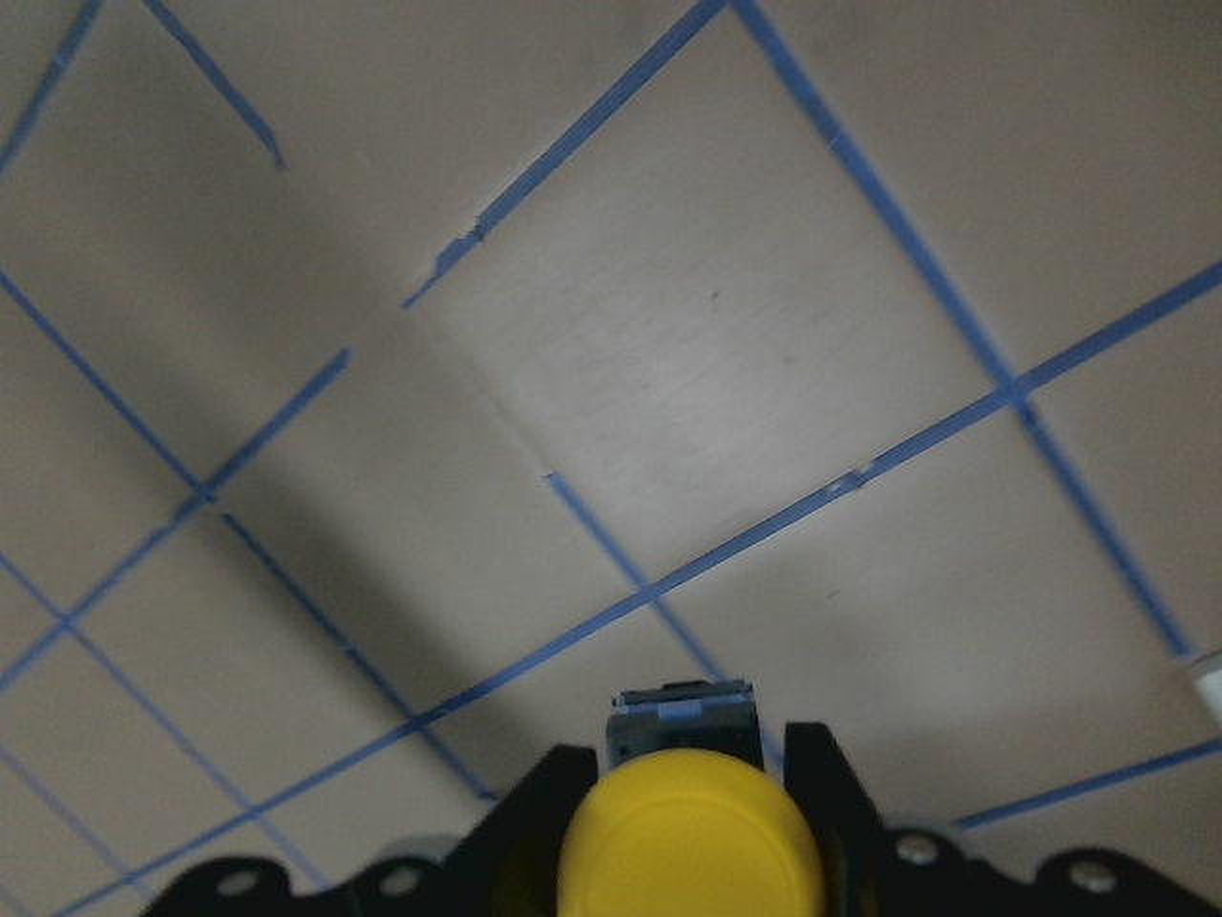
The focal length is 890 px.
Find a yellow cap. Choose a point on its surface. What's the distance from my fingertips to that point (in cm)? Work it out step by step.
Where the fingertips would meet: pixel (681, 780), depth ≈ 16.0 cm
Yellow cap: pixel (684, 831), depth ≈ 12.8 cm
Forward = object depth − fingertip depth = 12.8 − 16.0 = -3.2 cm
Right of the fingertips ≈ -0.2 cm
Down from the fingertips ≈ -0.4 cm
Straight-line distance = √(forward² + right² + down²) = √((-3.2)² + (-0.2)² + (-0.4)²) = 3.2 cm
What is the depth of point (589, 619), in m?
0.596
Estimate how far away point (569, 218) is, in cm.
47.5
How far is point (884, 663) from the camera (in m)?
0.549
